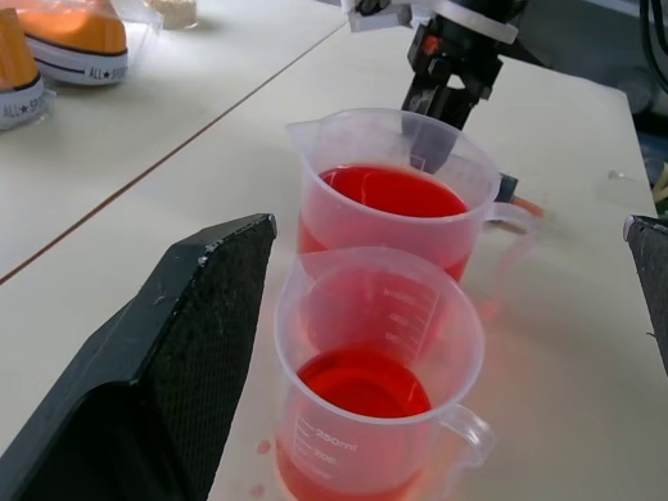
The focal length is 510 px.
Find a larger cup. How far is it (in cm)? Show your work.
Pixel: (338, 455)
Edge pixels: (283, 375), (478, 373)
Apparent size = √((478 − 283)² + (375 − 373)²) = 195 px
True size ≈ 6.2 cm
Distance = focal length × true size / apparent size = 510 × 6.2 / 195 = 16.2 cm
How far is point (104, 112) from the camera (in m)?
0.385
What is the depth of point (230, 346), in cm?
7.7
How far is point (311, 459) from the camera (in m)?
0.174
